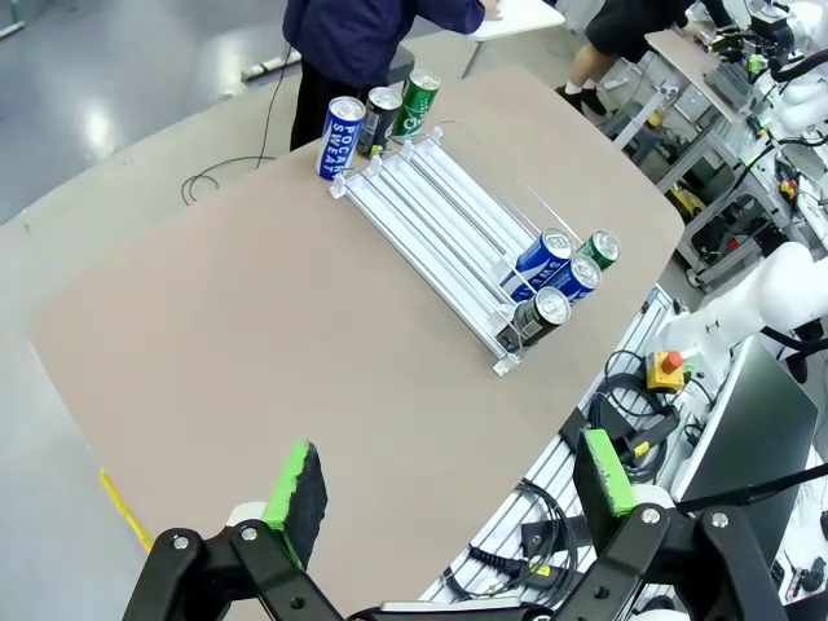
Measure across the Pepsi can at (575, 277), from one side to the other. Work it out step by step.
Actual size ≈ 5.1 cm
Edges: (564, 266), (590, 293)
Size in pixels = √((590 − 564)² + (293 − 266)²) = 37 px
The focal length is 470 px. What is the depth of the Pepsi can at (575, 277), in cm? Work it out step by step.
Depth = focal length × actual size / size in pixels = 470 × 5.1 / 37 = 64.8 cm
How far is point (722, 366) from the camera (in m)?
0.90
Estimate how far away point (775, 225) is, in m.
1.87
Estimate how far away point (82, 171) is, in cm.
149.8
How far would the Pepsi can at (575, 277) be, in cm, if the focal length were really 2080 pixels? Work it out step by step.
Depth = focal length × actual size / size in pixels = 2080 × 5.1 / 37 = 286.7 cm
